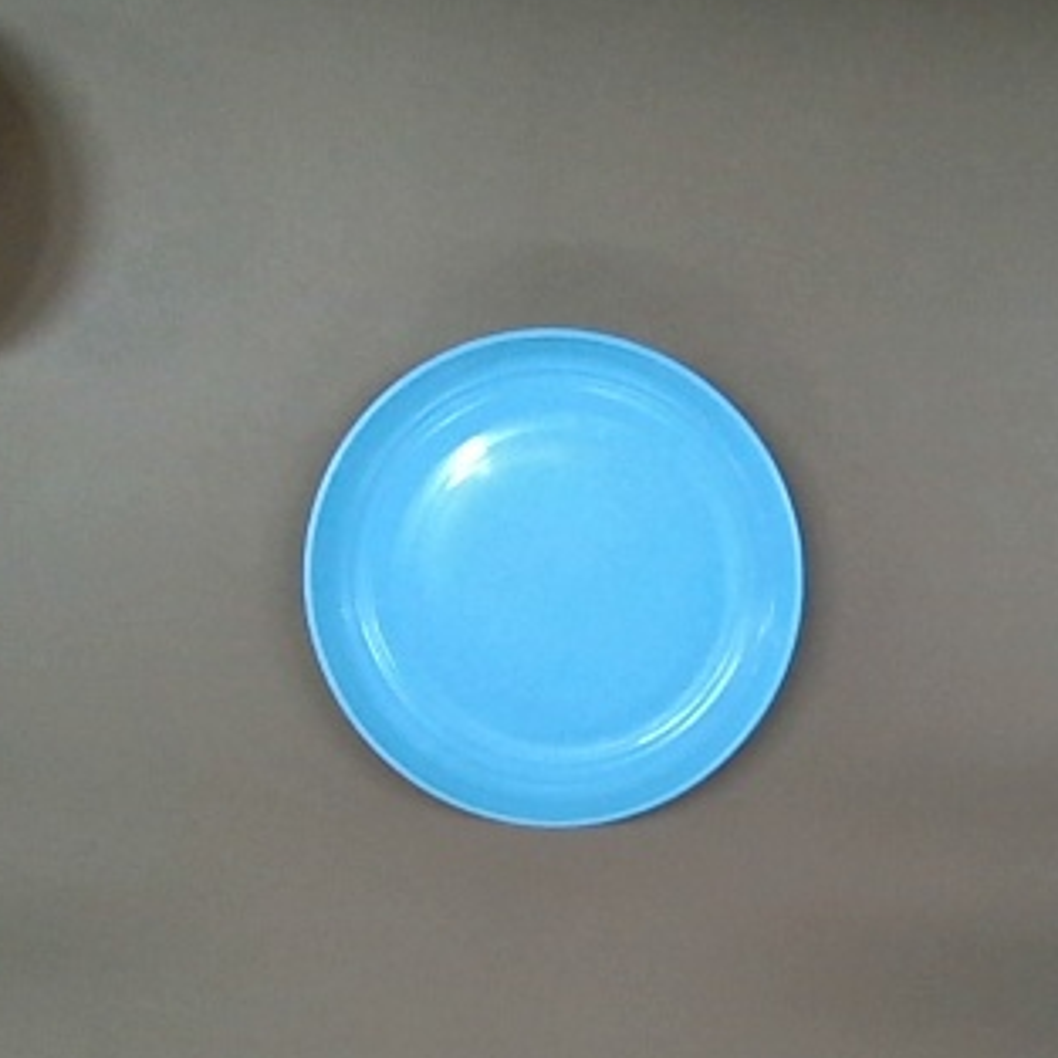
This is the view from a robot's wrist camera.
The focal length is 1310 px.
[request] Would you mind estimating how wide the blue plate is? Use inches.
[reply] 7.9
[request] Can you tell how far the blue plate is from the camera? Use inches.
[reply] 21.1
